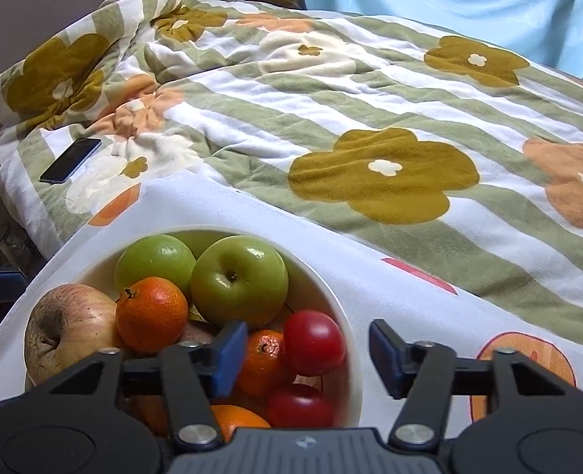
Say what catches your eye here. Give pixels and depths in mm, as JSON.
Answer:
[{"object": "white bowl", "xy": [337, 314], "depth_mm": 187}, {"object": "red tomato", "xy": [315, 342], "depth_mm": 167}, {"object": "cloth", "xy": [528, 343], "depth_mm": 198}]

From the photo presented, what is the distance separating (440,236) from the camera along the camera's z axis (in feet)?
1.49

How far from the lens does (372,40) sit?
0.89 meters

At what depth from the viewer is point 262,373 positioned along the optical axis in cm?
17.1

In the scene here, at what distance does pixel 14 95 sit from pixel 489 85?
1126 mm

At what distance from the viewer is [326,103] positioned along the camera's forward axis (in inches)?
28.31

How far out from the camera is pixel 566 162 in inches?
21.74

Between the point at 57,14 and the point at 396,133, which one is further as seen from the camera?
the point at 57,14

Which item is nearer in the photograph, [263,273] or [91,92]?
[263,273]

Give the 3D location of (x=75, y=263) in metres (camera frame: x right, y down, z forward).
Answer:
(-0.173, 0.021, 0.258)

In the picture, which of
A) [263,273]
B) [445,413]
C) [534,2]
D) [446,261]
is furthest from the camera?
[534,2]

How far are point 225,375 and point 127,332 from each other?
0.08 m

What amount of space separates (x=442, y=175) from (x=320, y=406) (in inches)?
19.12

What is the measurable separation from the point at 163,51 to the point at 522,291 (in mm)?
950

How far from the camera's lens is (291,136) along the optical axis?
2.134 ft

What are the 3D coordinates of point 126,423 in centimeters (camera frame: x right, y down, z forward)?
(-3.0, 3.4, 5.6)

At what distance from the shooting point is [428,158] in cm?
56.7

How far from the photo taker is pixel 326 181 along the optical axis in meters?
0.56
